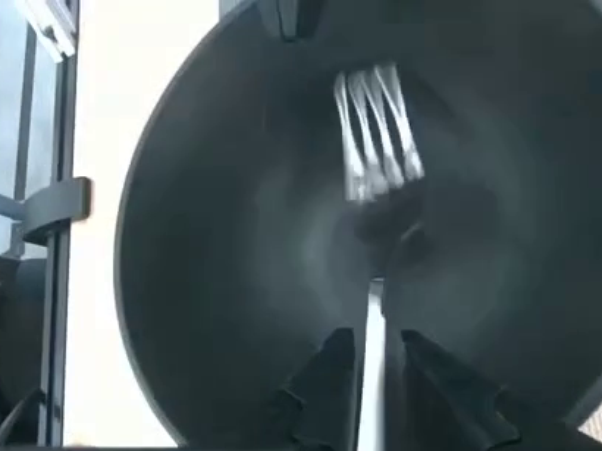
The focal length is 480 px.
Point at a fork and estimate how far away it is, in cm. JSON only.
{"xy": [373, 140], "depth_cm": 17.4}
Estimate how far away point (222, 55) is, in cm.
16.1
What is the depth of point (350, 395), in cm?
7.4
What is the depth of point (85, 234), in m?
0.292
